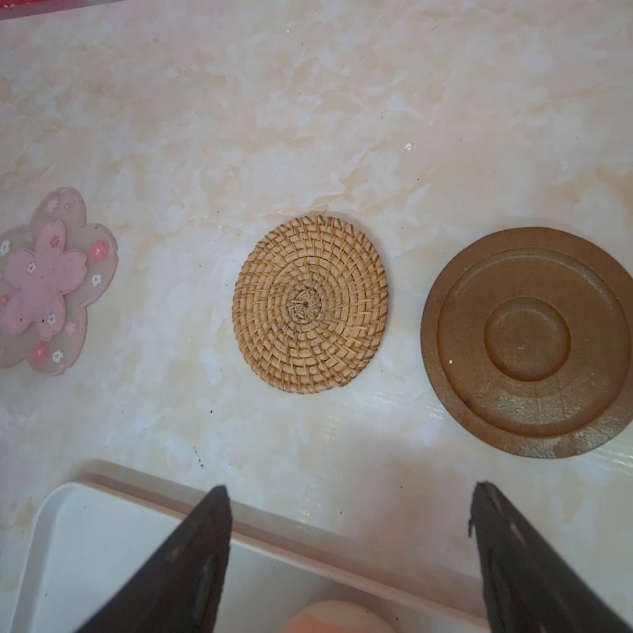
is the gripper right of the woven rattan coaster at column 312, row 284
yes
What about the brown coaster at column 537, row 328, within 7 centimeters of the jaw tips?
no
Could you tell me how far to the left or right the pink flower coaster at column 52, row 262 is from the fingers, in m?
From here, 0.257 meters to the left.
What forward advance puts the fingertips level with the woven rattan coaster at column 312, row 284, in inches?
5.8 inches.
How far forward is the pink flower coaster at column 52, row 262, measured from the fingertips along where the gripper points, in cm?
Estimated 22.5 centimeters.
